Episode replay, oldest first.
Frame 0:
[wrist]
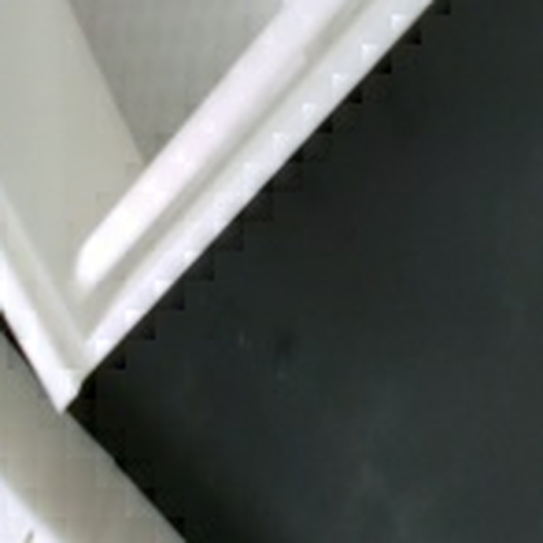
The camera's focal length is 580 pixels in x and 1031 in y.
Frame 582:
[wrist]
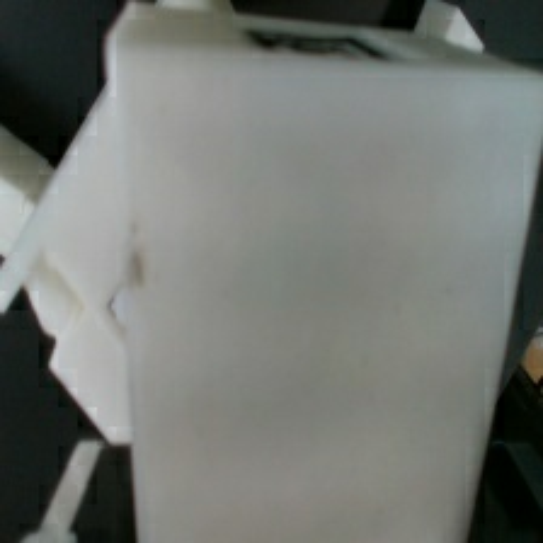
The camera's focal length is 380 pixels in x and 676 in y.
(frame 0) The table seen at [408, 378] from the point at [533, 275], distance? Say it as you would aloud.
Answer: Four centimetres.
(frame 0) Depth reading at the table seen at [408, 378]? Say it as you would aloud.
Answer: Twenty centimetres.
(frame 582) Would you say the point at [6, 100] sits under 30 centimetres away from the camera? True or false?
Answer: True.
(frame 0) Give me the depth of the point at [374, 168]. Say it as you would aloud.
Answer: Eighteen centimetres.
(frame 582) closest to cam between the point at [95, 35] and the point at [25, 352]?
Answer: The point at [95, 35].
